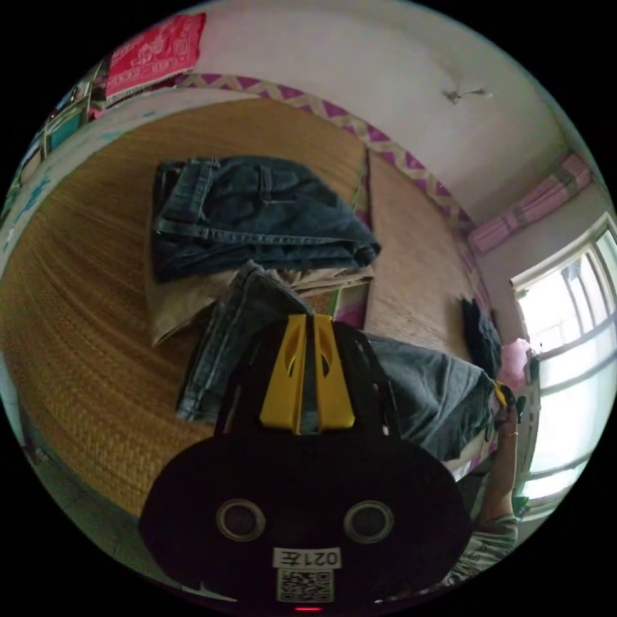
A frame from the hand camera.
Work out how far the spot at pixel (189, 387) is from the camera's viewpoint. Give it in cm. The camera is 19.7 centimetres from the spot at pixel (189, 387).
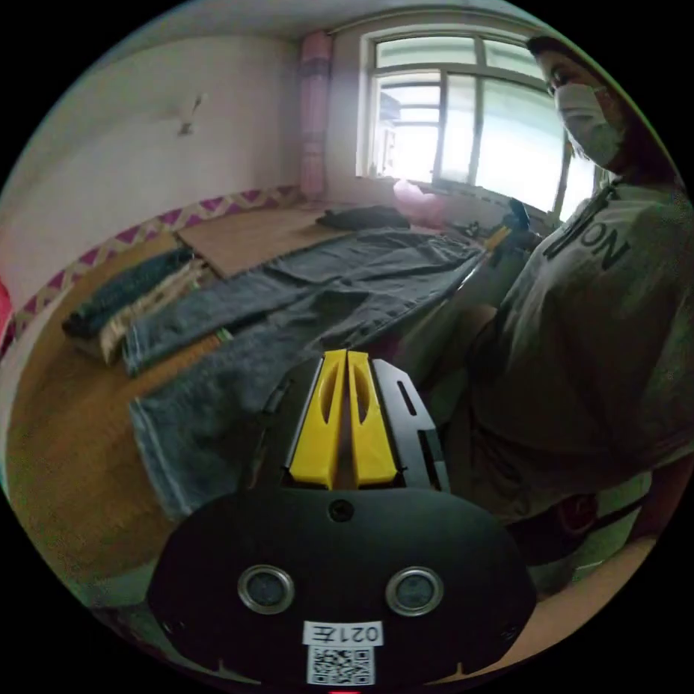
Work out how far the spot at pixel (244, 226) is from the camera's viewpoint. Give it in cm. The camera is 107.0 centimetres from the spot at pixel (244, 226).
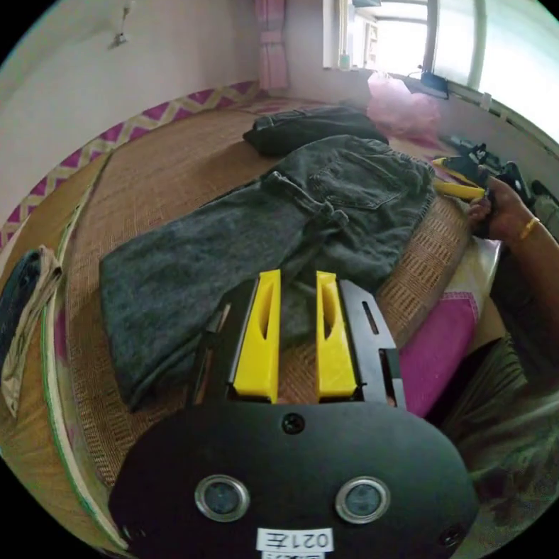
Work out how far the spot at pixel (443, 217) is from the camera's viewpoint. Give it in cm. The camera is 29.0 centimetres from the spot at pixel (443, 217).
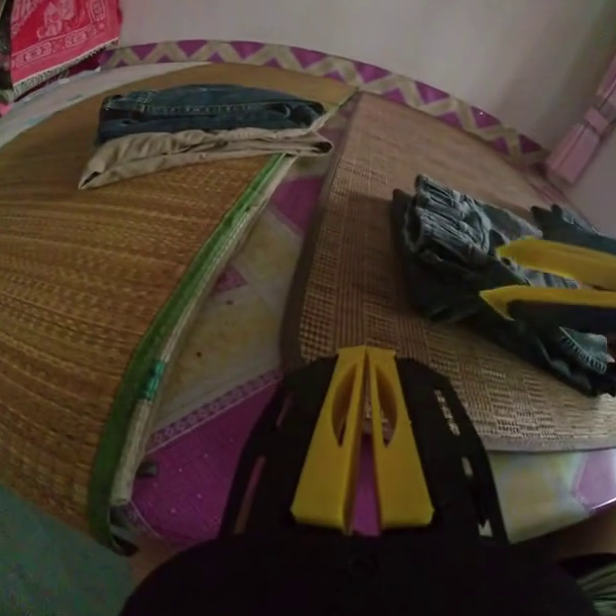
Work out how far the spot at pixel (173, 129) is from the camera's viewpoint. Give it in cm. The camera is 40.5 centimetres from the spot at pixel (173, 129).
